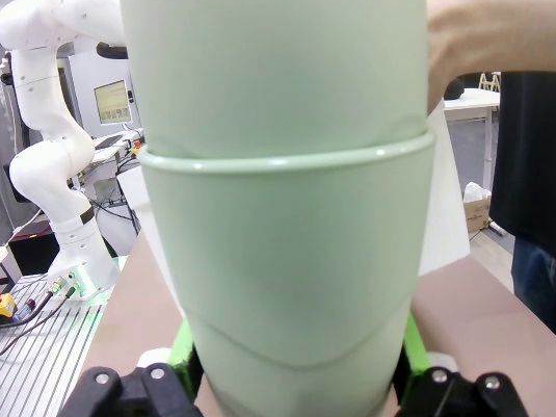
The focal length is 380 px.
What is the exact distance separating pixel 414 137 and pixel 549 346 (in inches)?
17.17

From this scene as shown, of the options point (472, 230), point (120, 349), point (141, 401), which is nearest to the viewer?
point (141, 401)

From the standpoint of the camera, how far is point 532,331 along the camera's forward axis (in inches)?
14.39

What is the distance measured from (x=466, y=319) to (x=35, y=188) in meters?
0.839

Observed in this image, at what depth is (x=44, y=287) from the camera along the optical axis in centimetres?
91.1

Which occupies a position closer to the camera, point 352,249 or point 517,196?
point 352,249

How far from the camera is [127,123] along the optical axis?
10.653 ft

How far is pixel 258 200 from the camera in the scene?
6.2 cm

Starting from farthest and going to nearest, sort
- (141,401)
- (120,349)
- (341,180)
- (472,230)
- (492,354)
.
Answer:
(472,230), (120,349), (492,354), (141,401), (341,180)

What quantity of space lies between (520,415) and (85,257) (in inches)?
36.97

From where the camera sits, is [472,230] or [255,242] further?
[472,230]

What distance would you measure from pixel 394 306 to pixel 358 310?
0.012 meters

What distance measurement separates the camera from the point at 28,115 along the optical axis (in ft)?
2.240

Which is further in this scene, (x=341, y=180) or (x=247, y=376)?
(x=247, y=376)

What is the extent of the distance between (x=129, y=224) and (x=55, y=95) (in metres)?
1.913

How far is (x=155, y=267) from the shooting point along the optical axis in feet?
2.217

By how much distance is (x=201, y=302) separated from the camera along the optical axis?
0.261ft

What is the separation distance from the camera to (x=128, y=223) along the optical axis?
2.495m

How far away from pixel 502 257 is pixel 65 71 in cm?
415.1

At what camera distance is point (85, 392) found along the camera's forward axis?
0.074 m

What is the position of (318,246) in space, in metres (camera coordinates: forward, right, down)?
(0.065, 0.007, 0.007)

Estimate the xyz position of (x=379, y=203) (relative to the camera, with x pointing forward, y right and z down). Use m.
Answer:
(0.065, 0.018, -0.001)

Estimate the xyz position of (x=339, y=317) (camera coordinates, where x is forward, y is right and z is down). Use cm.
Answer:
(7.3, 1.3, 2.2)
